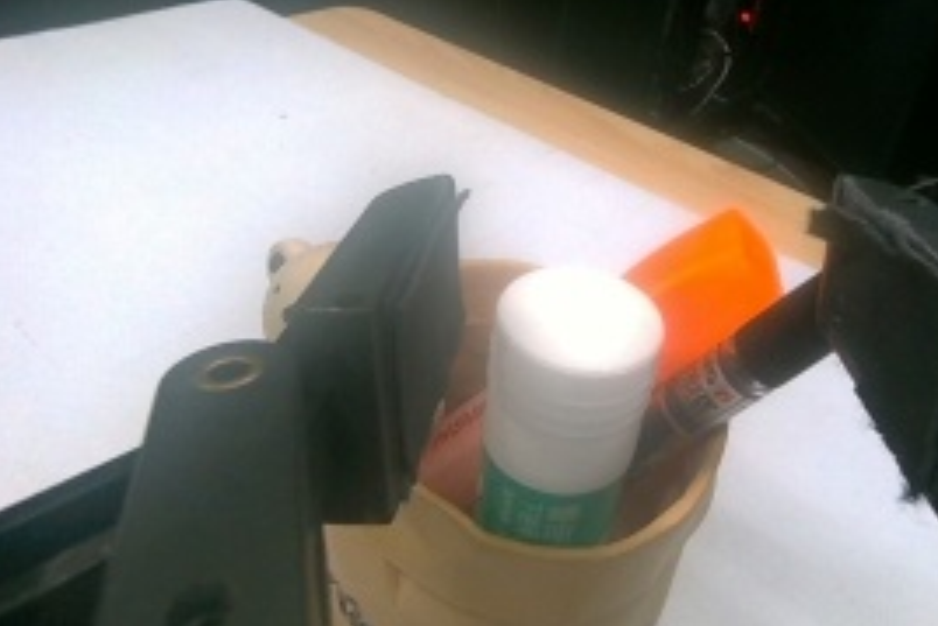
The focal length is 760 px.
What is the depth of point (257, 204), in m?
0.313
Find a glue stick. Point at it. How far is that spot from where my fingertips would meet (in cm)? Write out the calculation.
Where the fingertips would meet: at (642, 271), depth ~ 11.2 cm
Glue stick: at (568, 407), depth ~ 10.9 cm
Forward = object depth - fingertip depth = 10.9 - 11.2 = -0.3 cm
Right of the fingertips ~ -1.1 cm
Down from the fingertips ~ 1.9 cm
Straight-line distance = sqrt(forward**2 + right**2 + down**2) = sqrt((-0.3)**2 + (-1.1)**2 + 1.9**2) = 2.2 cm
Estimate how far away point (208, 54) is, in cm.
42.5
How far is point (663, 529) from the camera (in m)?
0.120
